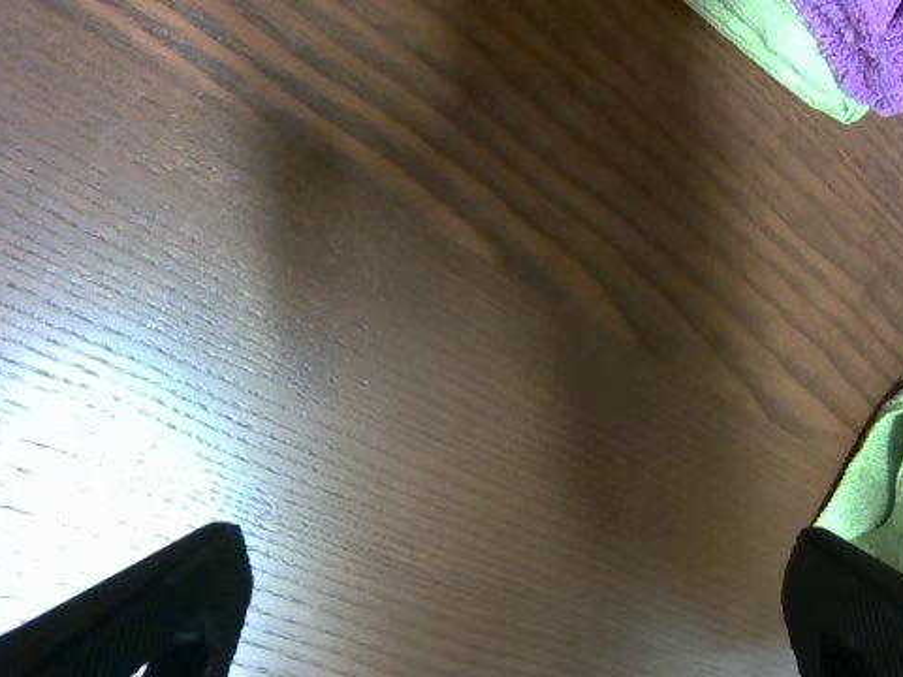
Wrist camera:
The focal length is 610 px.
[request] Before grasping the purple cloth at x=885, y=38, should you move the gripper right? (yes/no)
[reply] Yes.
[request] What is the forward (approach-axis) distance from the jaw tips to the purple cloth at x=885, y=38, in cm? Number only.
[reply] 13.8
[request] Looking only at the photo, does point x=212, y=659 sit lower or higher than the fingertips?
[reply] Lower.
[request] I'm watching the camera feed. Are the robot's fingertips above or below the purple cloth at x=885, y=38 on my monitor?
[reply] Below.
